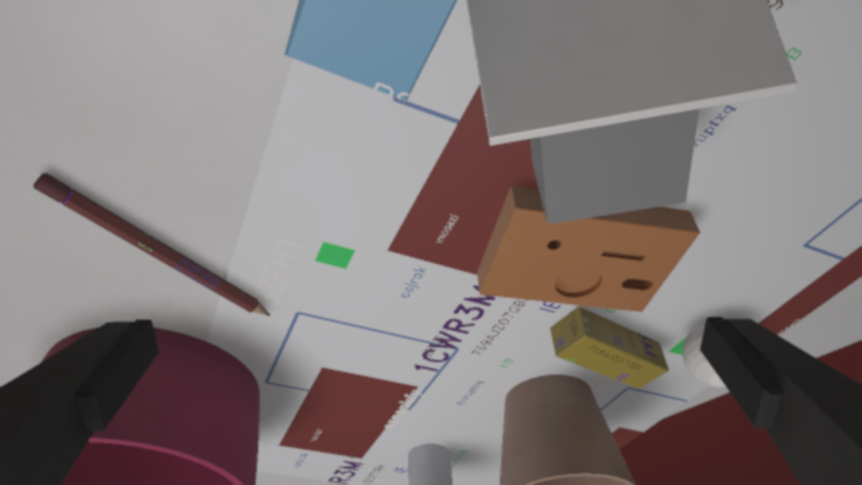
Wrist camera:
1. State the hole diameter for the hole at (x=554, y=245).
7 millimetres
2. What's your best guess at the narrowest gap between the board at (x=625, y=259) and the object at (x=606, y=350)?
18 millimetres
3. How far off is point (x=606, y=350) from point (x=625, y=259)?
74 millimetres
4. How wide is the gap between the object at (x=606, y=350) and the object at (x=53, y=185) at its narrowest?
171 millimetres
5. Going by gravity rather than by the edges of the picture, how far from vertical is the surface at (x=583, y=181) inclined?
90°
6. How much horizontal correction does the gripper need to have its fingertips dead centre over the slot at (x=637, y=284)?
215 millimetres
